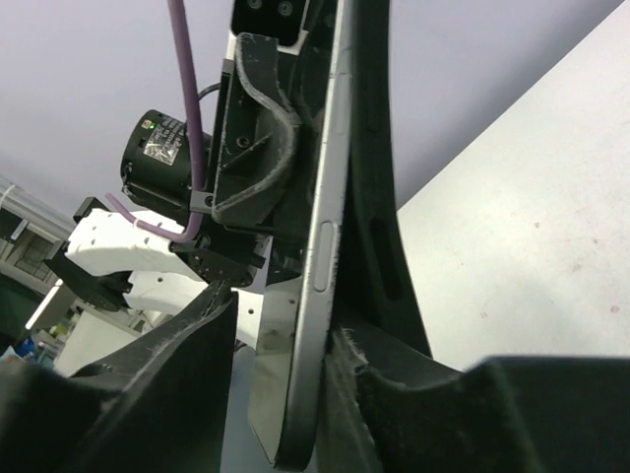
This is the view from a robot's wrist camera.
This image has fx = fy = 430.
Judge whether the spot at pixel 320,347 lies more than 40 millimeters away from the camera. Answer: yes
In this picture, how far from the camera is the spot at pixel 470,162? Answer: Its depth is about 674 millimeters.
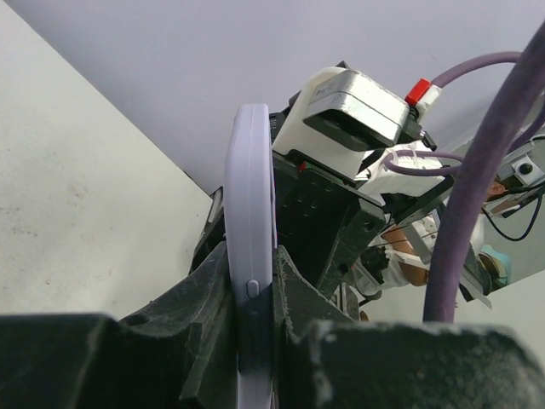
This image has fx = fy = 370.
Judge whether the spot at pixel 60,106 lies more than 200 millimeters away from the camera. Answer: yes
In this picture, how far from the camera is the spot at pixel 496,41? Answer: Its depth is about 731 millimeters.
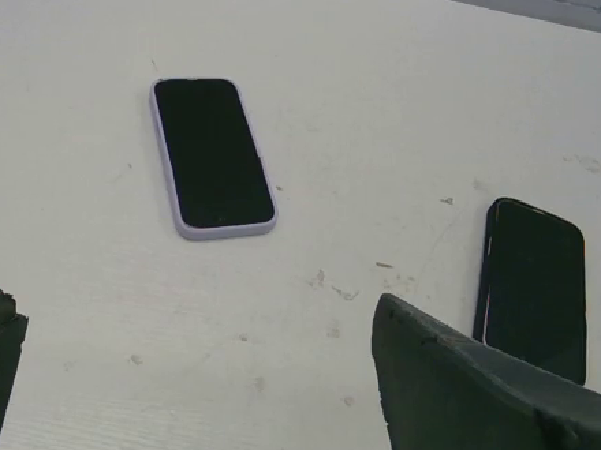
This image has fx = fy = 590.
Judge whether the spot at pixel 309,168 lies more than 1000 millimeters away from the camera. Answer: no
In this picture, how far from the camera is the spot at pixel 316,126? Answer: Its depth is about 508 millimeters.
